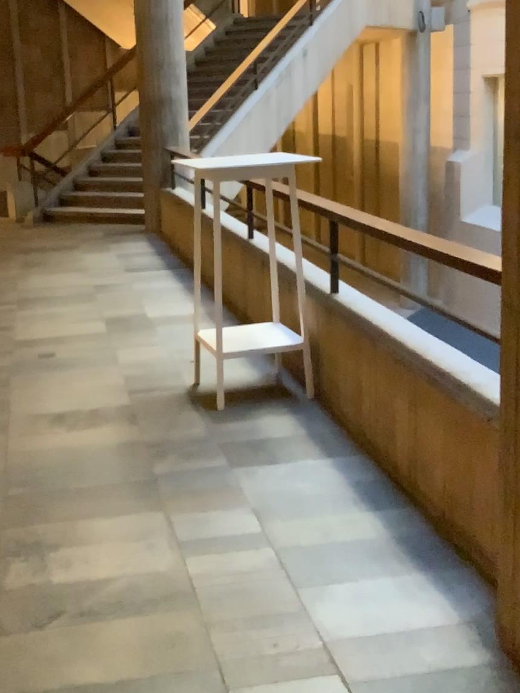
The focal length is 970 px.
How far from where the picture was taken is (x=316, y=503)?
12.0 ft

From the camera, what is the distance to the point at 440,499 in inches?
136

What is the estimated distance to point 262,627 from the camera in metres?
2.85

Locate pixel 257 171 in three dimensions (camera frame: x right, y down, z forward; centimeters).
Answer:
(-1, -84, 466)

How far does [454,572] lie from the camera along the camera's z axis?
315 centimetres

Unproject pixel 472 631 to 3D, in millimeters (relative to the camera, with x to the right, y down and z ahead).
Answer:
(584, 786, 2836)

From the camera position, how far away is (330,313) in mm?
4660

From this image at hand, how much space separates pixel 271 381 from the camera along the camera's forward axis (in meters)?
4.89

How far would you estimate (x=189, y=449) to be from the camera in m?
4.19

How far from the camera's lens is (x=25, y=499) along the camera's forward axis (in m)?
3.71

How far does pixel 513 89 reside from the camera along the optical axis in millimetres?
2316

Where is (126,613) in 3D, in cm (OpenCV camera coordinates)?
(-40, 78, 292)
